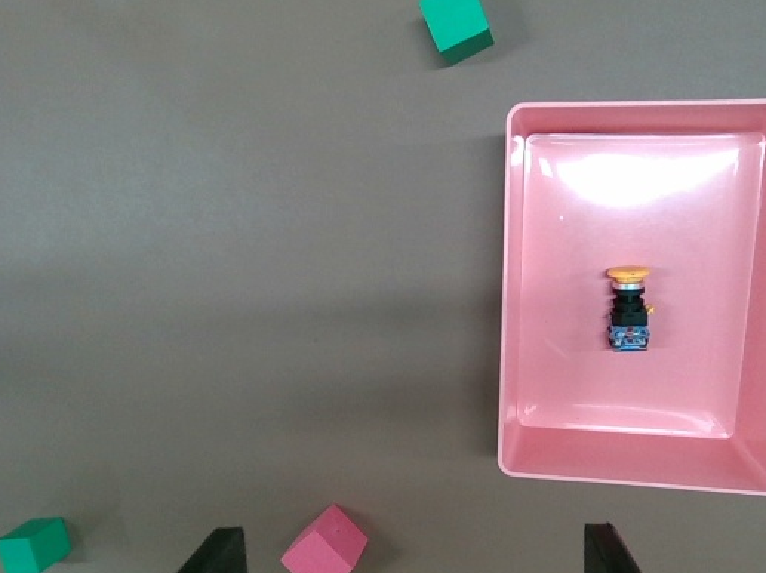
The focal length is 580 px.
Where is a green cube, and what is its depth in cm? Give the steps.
Location: (452, 11)
Edge pixels: (430, 32), (481, 9)
Apparent size = sqrt((481 - 430)^2 + (32 - 9)^2) = 56 px
Actual size ≈ 4.8 cm
Depth = focal length * actual size / apparent size = 580 * 4.8 / 56 = 49.7 cm
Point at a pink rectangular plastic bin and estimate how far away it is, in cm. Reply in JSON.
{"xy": [692, 190], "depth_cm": 53.8}
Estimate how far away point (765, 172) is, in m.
0.52
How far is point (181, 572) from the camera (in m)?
0.12
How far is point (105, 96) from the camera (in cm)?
61.9
